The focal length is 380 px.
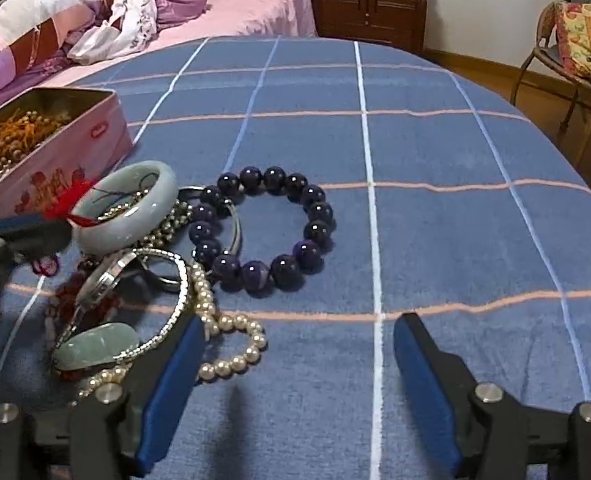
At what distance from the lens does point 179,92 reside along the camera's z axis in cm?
32.7

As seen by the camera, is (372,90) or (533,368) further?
(372,90)

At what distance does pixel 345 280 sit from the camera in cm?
17.5

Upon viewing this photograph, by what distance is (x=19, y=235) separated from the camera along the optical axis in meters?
0.13

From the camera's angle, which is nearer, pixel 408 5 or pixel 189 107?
pixel 189 107

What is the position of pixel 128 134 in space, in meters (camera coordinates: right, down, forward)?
(-0.132, -0.082, 0.266)

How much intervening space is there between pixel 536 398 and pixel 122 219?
20.3 cm

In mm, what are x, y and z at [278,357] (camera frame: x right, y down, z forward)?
(-7, 48, 150)

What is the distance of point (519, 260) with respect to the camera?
0.17 meters

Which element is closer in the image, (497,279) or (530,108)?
(497,279)

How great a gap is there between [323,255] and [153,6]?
1203mm

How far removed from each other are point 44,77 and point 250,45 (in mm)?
869

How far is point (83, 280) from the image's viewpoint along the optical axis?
179 mm

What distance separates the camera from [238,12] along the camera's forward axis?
1.15 metres

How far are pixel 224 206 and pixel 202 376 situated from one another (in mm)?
100

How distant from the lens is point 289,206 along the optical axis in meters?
0.21

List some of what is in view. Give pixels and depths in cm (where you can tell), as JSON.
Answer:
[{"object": "bangle", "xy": [129, 207]}, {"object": "blue checked cloth", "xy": [429, 235], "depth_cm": 18.8}, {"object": "nightstand", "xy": [371, 8], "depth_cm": 142.2}]

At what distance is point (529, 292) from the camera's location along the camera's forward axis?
0.496ft
